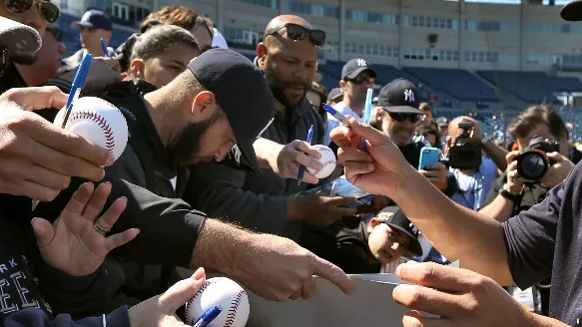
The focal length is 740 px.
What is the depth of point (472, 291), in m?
0.773
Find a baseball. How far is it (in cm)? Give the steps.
Location: (97, 123)
Opposite edges: (64, 108), (128, 141)
Apparent size = √((128 - 64)² + (141 - 108)²) = 72 px
Actual size ≈ 7.6 cm
Distance = focal length × actual size / apparent size = 740 × 7.6 / 72 = 78.1 cm
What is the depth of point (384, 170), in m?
1.336
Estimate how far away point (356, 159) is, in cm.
134.7
